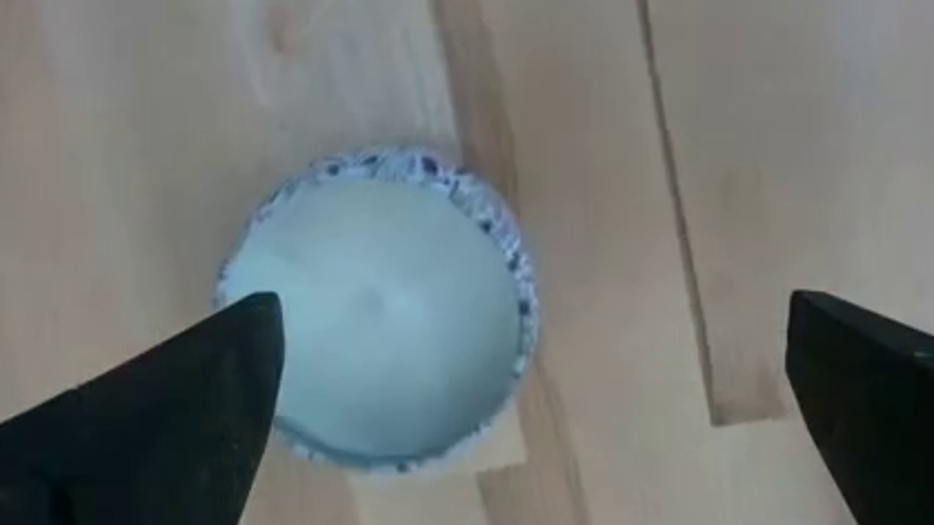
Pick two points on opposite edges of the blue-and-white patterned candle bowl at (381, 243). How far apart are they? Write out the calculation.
Physical span ~ 6.3 cm
Edge pixels: (317, 162), (458, 455)
Span in the image = sqrt((458 - 317)**2 + (455 - 162)**2) = 325 px
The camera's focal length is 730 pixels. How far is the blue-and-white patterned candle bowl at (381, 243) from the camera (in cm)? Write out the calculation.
Depth = focal length * physical span / span in the image = 730 * 6.3 / 325 = 14.2 cm
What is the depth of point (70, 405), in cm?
7.1
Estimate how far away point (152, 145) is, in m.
0.167
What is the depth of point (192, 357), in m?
0.082
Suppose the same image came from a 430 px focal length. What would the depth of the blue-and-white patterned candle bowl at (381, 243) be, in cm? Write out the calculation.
Depth = focal length * physical span / span in the image = 430 * 6.3 / 325 = 8.3 cm
